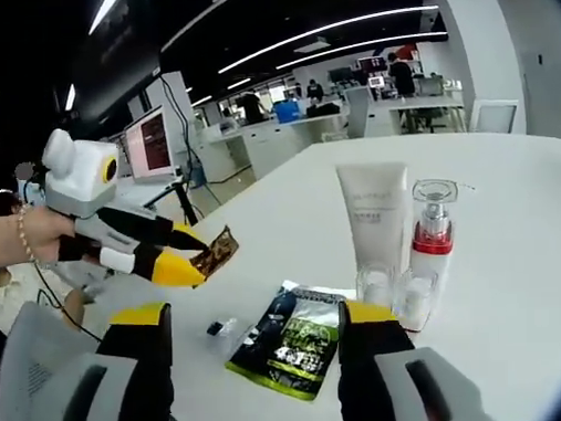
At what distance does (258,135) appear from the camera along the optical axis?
2.92 meters

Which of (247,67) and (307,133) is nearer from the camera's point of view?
(307,133)

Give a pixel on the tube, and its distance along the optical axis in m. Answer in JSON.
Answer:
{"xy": [373, 229], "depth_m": 0.195}

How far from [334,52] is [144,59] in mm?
5677

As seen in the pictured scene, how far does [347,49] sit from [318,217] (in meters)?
5.82

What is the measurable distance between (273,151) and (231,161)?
4.119 feet

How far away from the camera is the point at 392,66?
10.933 feet

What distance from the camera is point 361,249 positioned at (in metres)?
0.21

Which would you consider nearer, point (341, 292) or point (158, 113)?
point (341, 292)

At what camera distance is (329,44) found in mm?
4543

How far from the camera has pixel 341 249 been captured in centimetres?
39.4

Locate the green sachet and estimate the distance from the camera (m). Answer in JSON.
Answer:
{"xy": [291, 338], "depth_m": 0.253}

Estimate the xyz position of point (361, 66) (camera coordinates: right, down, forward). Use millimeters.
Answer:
(1858, -3091, 4205)

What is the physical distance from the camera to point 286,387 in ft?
0.64

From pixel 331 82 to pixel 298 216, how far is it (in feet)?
17.34

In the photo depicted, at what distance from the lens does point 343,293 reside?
0.991 ft

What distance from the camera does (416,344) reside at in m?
0.20

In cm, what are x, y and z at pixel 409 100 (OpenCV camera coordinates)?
(169.9, -137.4, 242.2)

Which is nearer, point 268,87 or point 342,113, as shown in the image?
point 342,113
